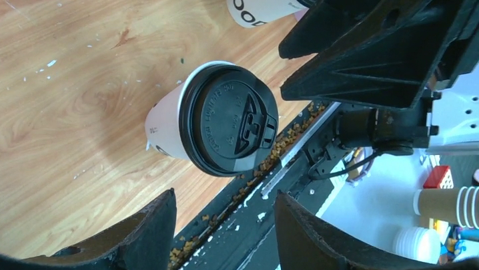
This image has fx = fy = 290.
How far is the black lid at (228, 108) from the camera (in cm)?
22.5
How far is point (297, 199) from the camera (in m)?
0.443
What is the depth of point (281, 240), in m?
0.127
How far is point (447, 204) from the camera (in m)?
0.628
